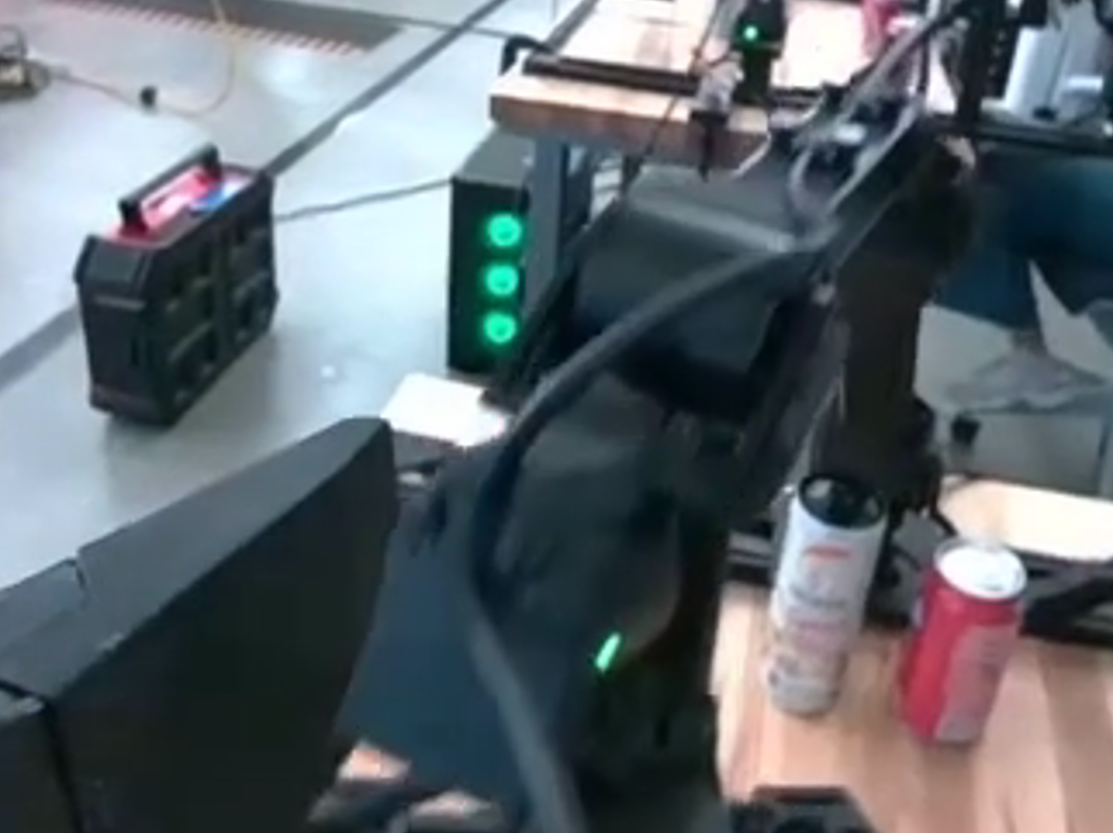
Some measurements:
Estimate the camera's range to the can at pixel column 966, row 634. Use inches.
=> 26.1in
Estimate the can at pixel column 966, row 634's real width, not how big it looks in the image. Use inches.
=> 2.1in
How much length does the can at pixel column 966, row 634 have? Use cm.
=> 13.1cm
